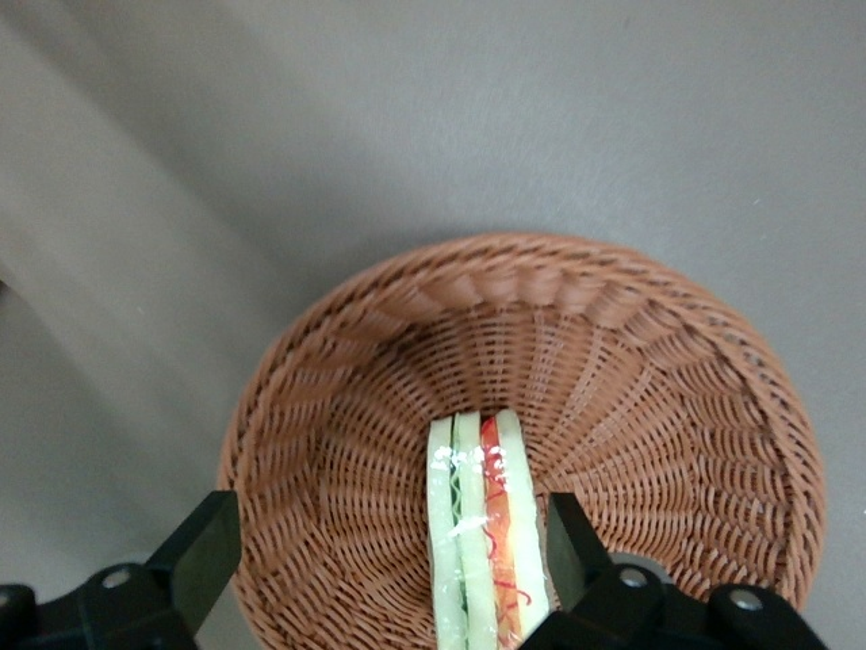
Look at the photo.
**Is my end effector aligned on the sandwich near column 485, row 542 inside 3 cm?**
no

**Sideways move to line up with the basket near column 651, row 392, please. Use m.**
From here, 0.127 m to the right.

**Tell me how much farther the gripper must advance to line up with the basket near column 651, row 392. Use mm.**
Approx. 116 mm.

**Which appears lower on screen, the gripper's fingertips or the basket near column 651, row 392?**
In the photo, the gripper's fingertips appear lower than the basket near column 651, row 392.

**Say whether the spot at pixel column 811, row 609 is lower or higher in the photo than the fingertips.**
The spot at pixel column 811, row 609 is lower in the photo.

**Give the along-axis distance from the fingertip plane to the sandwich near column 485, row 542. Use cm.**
It's 6.5 cm.

